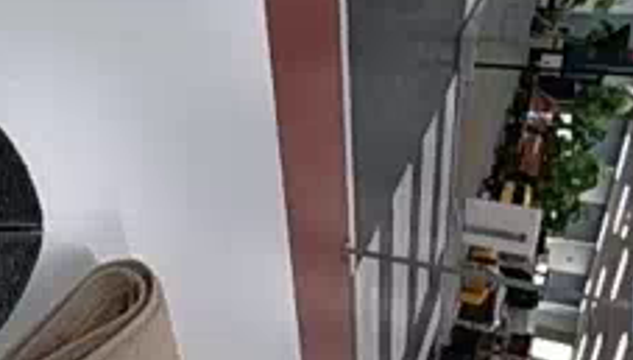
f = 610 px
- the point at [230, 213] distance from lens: 51.1 centimeters
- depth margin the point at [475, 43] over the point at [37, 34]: 660.7 centimeters
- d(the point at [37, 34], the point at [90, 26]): 3.9 centimeters
